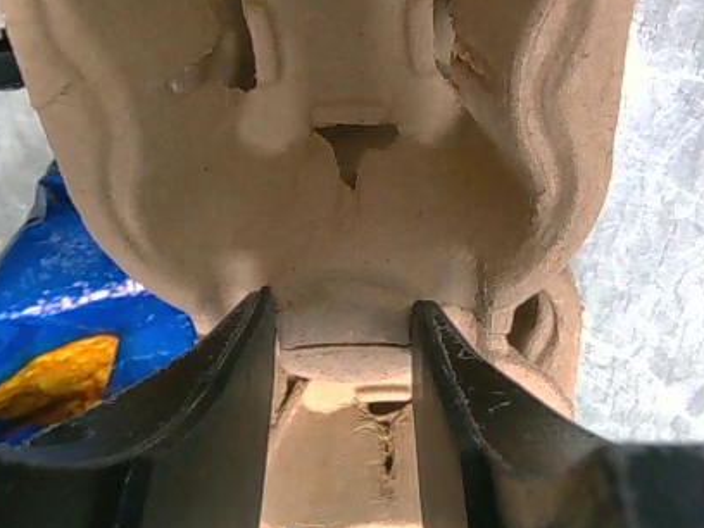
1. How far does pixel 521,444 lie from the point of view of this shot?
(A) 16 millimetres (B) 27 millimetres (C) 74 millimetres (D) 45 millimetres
(C) 74 millimetres
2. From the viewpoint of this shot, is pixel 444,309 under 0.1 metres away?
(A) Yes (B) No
(B) No
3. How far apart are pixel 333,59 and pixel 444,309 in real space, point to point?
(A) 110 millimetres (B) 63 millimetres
(B) 63 millimetres
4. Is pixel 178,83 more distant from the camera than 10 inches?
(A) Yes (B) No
(B) No
